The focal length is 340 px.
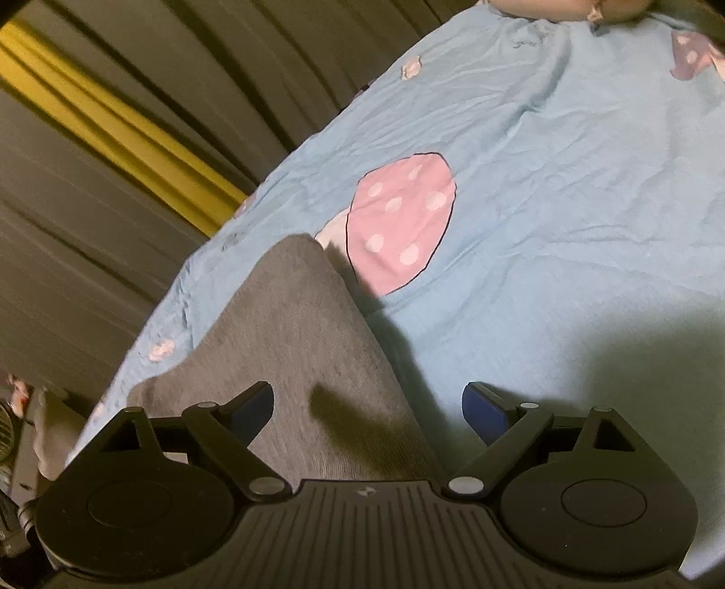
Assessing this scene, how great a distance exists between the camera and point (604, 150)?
0.478 ft

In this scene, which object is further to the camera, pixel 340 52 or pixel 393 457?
pixel 340 52

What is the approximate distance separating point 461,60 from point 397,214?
0.247 metres

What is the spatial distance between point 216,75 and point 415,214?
110.5 centimetres

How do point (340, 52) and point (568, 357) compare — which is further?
point (340, 52)

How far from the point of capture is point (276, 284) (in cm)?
21.9

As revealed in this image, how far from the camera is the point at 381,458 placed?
0.130 metres

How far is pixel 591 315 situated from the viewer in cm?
12.1

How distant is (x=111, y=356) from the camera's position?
1266mm

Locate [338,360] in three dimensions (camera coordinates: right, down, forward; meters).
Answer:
(-0.016, 0.024, 0.162)

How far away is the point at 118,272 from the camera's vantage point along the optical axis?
1.091 m

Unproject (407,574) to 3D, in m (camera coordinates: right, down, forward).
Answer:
(0.005, 0.037, 0.037)

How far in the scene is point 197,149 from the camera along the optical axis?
984 millimetres

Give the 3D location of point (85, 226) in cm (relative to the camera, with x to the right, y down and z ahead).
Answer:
(-107.9, -31.8, 92.2)

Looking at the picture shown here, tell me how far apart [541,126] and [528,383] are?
17.2 cm

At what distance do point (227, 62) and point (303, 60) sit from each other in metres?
0.270

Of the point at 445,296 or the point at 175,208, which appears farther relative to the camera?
the point at 175,208

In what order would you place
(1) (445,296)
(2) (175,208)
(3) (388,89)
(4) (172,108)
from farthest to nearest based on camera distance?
(2) (175,208), (4) (172,108), (3) (388,89), (1) (445,296)

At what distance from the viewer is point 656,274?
0.106 metres

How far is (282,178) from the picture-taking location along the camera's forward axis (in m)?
0.467

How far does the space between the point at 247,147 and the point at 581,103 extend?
1152mm

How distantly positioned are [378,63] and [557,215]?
121.9 centimetres

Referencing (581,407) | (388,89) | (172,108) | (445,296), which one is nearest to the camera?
(581,407)
